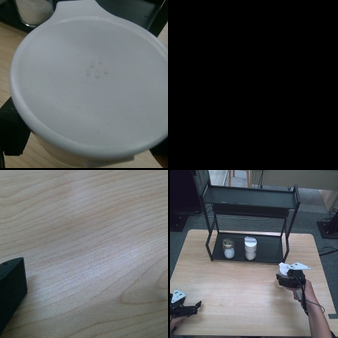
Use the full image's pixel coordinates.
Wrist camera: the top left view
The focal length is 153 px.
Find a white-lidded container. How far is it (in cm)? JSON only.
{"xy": [96, 87], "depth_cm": 6.9}
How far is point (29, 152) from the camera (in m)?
0.170
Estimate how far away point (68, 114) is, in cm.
6.2
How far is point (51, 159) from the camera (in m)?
0.166
